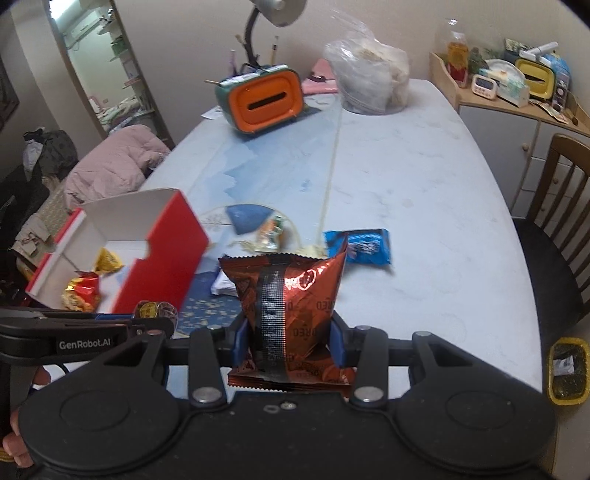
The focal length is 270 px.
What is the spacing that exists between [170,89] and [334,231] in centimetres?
118.8

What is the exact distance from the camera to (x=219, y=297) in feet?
1.164

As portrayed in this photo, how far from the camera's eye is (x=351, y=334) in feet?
0.326

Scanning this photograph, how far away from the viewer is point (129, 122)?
2.770 meters

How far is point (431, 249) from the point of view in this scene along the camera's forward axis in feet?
1.080

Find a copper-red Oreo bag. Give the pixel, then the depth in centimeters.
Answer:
(291, 295), 12.2 centimeters

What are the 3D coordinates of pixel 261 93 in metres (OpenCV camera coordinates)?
(-0.064, -0.362, 0.558)

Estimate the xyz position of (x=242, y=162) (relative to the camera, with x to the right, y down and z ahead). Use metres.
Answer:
(-0.099, -0.191, 0.565)

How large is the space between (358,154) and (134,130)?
100.6 centimetres

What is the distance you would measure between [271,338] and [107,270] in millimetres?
441

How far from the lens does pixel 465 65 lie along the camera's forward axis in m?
0.546

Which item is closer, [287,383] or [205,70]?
[287,383]

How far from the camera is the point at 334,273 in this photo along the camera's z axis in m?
0.125

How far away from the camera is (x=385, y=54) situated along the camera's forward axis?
1.656 feet

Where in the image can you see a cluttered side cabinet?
[516,107]

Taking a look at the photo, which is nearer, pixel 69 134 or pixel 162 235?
pixel 162 235

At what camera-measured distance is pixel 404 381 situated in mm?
228

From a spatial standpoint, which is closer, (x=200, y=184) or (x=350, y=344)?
(x=350, y=344)

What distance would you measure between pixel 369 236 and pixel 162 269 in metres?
0.259
